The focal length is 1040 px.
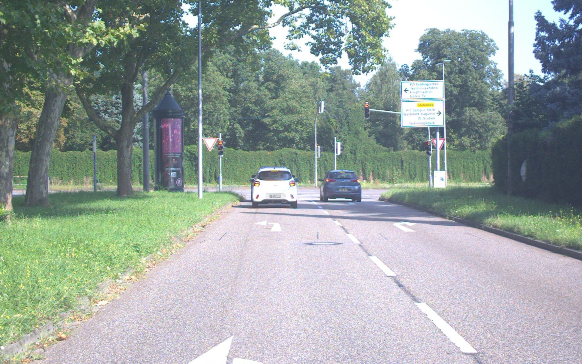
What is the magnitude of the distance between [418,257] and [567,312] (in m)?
6.56

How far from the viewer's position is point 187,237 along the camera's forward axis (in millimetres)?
20697

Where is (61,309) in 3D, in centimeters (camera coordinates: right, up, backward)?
(-211, -121, -963)

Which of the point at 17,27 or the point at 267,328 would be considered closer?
the point at 267,328

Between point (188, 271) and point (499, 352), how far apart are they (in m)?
7.21

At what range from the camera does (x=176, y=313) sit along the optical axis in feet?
34.4

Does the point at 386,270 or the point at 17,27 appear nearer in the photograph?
the point at 386,270

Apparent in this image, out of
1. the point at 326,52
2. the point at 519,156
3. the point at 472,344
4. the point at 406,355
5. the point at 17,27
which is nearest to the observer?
the point at 406,355

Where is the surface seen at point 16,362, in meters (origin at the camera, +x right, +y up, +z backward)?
(-2.00, -1.35, -7.63)

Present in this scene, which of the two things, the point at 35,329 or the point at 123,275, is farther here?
the point at 123,275

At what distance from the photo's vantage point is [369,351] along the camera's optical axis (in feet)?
27.6

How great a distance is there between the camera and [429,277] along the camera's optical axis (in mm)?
14128

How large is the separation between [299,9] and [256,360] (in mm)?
36819

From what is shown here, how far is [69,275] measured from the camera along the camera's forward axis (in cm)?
1124

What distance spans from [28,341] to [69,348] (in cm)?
38

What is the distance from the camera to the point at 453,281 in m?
13.8

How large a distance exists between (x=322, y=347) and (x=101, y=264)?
4718 millimetres

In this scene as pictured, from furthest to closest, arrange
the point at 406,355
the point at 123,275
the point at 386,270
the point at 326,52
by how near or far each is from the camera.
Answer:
the point at 326,52 → the point at 386,270 → the point at 123,275 → the point at 406,355

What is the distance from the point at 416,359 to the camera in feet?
26.6

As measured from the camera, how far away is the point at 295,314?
1052cm

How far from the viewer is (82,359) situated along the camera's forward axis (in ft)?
26.0

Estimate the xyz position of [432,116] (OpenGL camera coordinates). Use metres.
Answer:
(7.34, 3.12, -53.08)

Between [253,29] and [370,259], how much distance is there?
30.2 m
